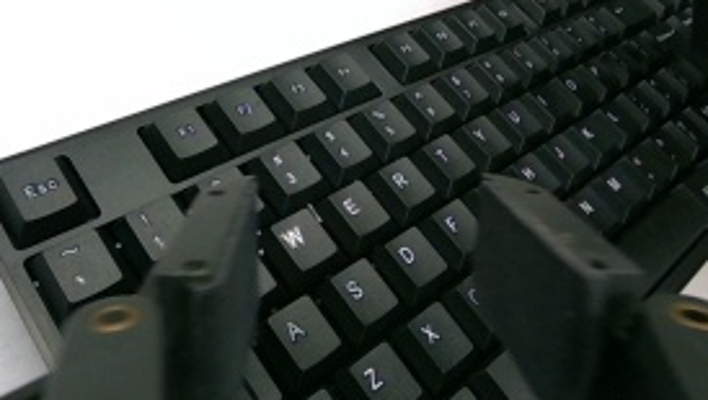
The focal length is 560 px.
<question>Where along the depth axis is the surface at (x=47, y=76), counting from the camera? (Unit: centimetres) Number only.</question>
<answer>16.7</answer>
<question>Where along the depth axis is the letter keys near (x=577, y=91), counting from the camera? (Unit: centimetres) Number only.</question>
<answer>21.3</answer>
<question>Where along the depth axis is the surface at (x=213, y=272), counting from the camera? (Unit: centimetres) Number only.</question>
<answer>7.2</answer>
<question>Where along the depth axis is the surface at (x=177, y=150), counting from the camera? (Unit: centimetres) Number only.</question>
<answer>14.0</answer>
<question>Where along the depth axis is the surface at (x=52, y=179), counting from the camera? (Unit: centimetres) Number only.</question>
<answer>12.6</answer>
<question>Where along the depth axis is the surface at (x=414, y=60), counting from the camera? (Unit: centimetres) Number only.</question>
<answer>19.0</answer>
